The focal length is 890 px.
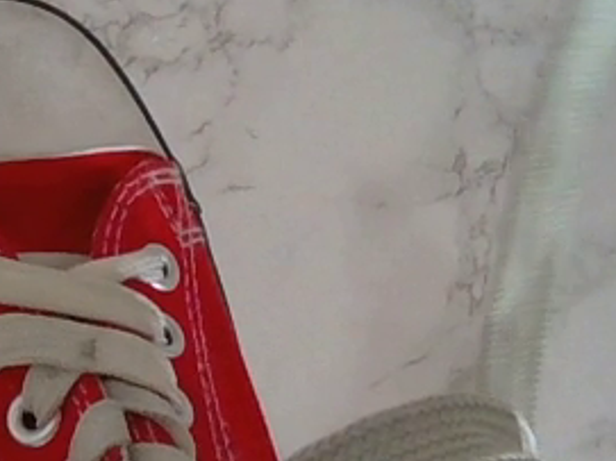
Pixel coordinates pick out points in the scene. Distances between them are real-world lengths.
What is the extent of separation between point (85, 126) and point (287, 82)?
126 millimetres

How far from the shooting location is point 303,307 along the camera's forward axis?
0.796 feet

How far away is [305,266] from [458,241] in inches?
2.58

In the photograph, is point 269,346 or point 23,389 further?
point 269,346

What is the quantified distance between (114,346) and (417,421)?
8.0 cm

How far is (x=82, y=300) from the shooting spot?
15.2 centimetres

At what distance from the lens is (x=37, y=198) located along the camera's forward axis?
0.166 meters

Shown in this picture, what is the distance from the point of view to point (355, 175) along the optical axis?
286mm

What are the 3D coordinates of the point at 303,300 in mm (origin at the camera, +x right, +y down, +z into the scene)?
(-2, 20, 244)

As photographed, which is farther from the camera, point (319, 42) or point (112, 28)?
point (319, 42)

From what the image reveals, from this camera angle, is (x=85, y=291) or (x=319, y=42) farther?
(x=319, y=42)

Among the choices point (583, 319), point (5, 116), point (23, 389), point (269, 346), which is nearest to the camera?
point (23, 389)

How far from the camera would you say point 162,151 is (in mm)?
192

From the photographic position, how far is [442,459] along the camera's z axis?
7.8cm

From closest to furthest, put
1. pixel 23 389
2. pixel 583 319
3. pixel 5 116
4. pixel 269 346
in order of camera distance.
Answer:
pixel 23 389 → pixel 5 116 → pixel 269 346 → pixel 583 319

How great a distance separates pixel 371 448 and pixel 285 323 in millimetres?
160

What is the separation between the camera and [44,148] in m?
0.169

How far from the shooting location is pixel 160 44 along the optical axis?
0.272m

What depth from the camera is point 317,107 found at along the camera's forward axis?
29.5 cm

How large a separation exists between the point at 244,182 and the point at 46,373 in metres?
0.124

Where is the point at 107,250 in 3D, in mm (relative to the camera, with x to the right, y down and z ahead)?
(-38, 4, 165)

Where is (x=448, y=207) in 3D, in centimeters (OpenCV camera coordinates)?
(4.6, -0.7, 30.2)

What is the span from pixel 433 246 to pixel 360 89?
0.208 feet
